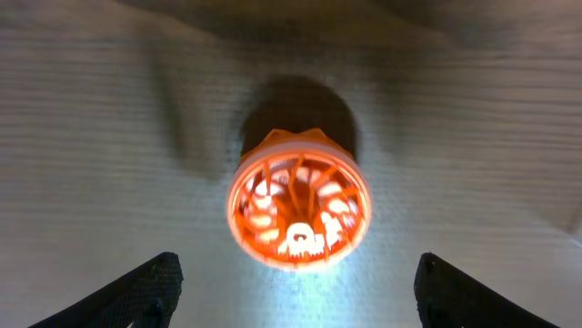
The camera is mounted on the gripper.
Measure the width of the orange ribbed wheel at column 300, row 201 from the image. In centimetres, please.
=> I'd put it at 5.1 centimetres.
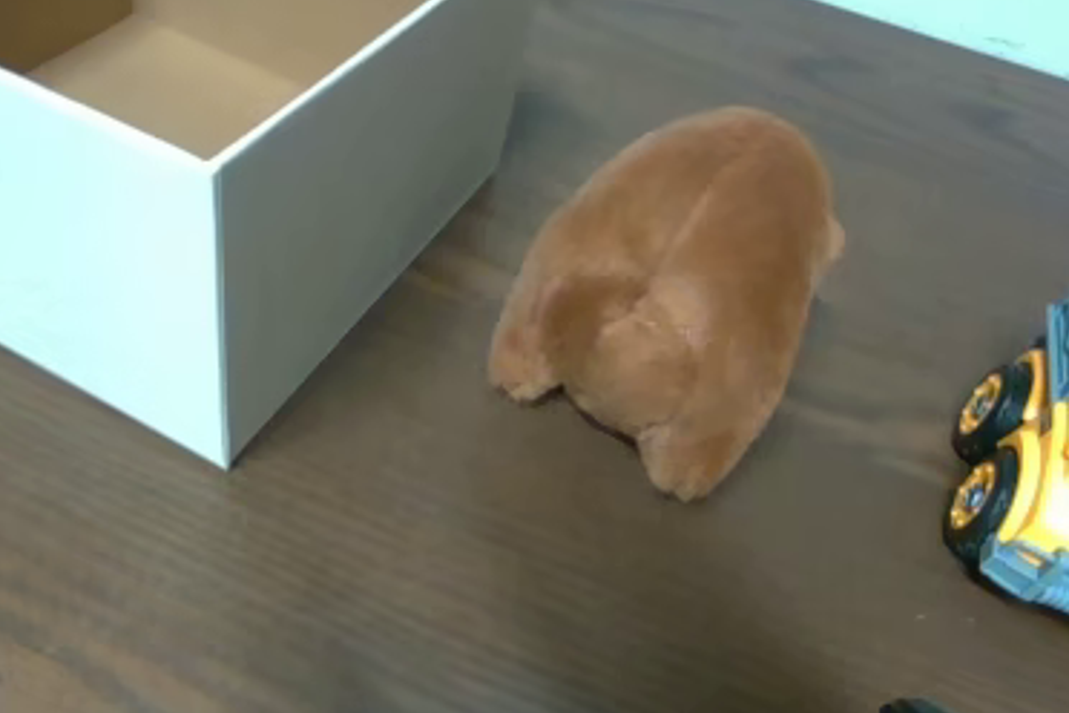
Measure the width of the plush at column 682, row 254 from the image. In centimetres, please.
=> I'd put it at 7.6 centimetres.
